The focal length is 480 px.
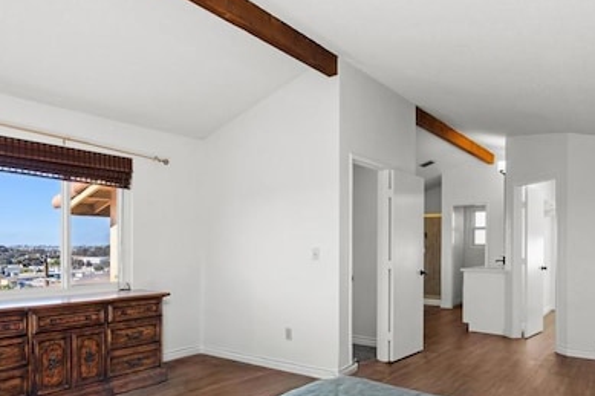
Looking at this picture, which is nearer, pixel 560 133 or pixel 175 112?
pixel 175 112

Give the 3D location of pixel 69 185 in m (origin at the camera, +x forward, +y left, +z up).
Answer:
(4.37, 2.11, 0.11)

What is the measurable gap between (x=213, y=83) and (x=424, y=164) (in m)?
5.66

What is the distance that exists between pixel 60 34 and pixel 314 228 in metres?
2.63

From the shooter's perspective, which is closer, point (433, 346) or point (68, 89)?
point (68, 89)

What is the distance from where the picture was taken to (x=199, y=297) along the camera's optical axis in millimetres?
5402

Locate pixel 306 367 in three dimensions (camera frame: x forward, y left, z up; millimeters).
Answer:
(4542, -81, -1639)

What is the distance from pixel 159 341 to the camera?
4.26 m

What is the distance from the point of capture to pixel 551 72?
3618 millimetres

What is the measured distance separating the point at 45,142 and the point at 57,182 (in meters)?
0.42

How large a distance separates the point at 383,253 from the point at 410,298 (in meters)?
0.71

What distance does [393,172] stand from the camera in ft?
17.2

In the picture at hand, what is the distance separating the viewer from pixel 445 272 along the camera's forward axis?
9.64m

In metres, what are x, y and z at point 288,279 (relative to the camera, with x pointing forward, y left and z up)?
(4.78, 0.10, -0.82)

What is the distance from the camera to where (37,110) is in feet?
13.2

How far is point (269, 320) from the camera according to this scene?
486 centimetres

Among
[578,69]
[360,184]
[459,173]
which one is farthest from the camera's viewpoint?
[459,173]

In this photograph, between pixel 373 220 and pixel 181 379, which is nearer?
pixel 181 379

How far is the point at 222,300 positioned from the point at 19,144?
8.37 ft

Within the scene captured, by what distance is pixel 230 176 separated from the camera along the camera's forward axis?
5343 millimetres

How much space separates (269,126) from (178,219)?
1.42 meters

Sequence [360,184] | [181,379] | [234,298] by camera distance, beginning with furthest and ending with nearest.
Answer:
[360,184] > [234,298] > [181,379]

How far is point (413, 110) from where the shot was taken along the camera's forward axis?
19.6ft
